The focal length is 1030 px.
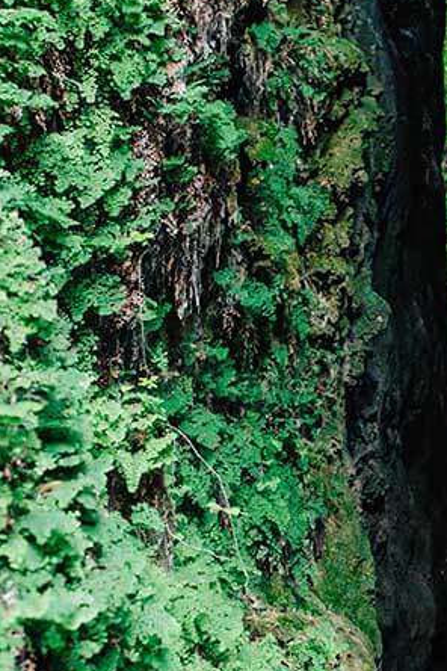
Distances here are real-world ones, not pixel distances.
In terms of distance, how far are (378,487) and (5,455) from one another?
5.94m

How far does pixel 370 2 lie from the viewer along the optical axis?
9.92 m

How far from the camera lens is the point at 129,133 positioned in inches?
165

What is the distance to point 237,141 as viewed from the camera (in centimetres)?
471

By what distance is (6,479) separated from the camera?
2.76 meters

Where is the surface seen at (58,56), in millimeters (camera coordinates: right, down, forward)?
(-606, -1030, 4068)

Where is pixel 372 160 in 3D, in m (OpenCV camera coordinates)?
(1.20, -1.39, 8.37)

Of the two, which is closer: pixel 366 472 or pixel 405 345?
pixel 366 472

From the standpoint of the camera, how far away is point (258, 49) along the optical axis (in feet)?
19.0

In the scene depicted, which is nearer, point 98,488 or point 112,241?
point 98,488

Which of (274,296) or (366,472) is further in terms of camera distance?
(366,472)

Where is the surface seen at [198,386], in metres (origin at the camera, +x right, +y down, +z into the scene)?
(-0.11, 0.24, 4.82)

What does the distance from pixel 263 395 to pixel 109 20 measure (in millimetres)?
2038

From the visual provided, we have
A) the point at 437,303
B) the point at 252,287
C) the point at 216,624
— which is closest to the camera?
the point at 216,624

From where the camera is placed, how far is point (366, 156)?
25.8 ft

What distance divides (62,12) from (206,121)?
0.82 m

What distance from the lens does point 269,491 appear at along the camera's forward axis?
5.05 metres

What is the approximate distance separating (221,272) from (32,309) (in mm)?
2083

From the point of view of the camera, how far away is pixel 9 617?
8.14 feet

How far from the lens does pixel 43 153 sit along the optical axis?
3.92 metres

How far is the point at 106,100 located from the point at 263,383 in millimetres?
1836

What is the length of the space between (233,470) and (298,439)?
1103 millimetres

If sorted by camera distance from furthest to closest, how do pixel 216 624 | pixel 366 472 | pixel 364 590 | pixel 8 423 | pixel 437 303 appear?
1. pixel 437 303
2. pixel 366 472
3. pixel 364 590
4. pixel 216 624
5. pixel 8 423
